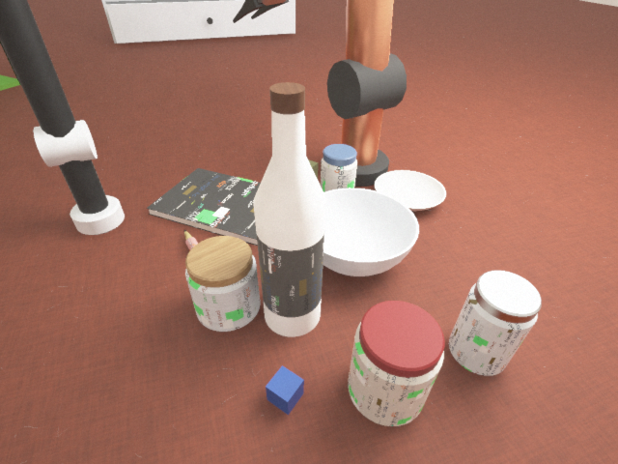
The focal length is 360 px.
Operator: Tell me the distance from the viewpoint to the bowl located at (x=366, y=232). Give it in cm. Round it. Number only.
Robot: 62
Operator: Which one is more in the foreground, the book located at (x=211, y=204) or point (x=581, y=94)?
Robot: book located at (x=211, y=204)
Operator: i need the depth for point (x=45, y=73)
Give it in cm. Round it. Number only.
Robot: 48
Operator: Point (x=365, y=336) nearer to the lens than the jar located at (x=338, y=167)?
Robot: Yes
Operator: Going by depth from the camera, is point (x=345, y=134) the nearer one relative to point (x=535, y=283)?
Robot: No
Operator: What depth does the camera see point (x=51, y=453) at, in cm? Round it. Number only.
Robot: 36
Operator: Need depth of point (x=462, y=176) from the camera. Give it in cm. Round it. Number only.
Robot: 79
Operator: Distance between point (x=45, y=73) and the book located at (x=211, y=204) please
Give it in cm. Round it. Number only.
Robot: 30
